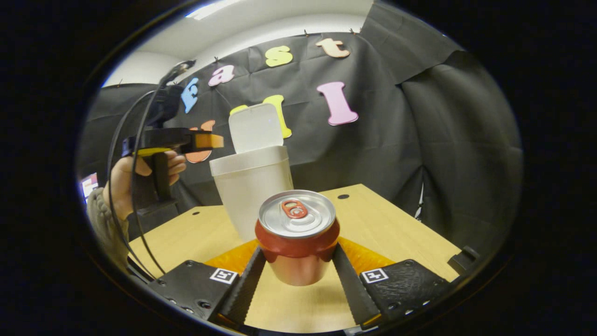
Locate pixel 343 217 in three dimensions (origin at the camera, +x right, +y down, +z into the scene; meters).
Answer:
(0.139, 0.163, 0.447)

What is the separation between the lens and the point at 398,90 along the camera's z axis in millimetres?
610

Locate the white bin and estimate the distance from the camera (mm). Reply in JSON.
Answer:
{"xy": [251, 186], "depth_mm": 339}

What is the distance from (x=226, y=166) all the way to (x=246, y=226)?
0.19m

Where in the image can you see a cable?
[111,197]

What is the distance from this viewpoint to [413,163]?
679 millimetres

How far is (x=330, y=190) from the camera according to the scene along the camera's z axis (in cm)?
75.3

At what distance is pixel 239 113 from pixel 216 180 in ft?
0.99

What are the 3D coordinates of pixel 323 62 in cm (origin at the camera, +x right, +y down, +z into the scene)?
(14.5, -77.6, 67.7)

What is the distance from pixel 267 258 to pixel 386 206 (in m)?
0.46

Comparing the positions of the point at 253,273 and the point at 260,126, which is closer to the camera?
the point at 253,273

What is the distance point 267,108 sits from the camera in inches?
18.47

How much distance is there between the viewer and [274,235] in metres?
0.09

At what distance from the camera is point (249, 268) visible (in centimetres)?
7.9

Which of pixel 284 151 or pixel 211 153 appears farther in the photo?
pixel 211 153

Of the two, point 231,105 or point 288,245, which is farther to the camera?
point 231,105

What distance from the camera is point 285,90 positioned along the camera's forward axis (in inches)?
29.42

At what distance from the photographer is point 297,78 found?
731mm

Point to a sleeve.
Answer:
(100,219)

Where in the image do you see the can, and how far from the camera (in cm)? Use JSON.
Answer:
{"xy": [297, 238], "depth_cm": 8.5}

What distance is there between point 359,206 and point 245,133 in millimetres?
506

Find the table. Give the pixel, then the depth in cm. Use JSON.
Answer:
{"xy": [397, 234], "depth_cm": 27.7}
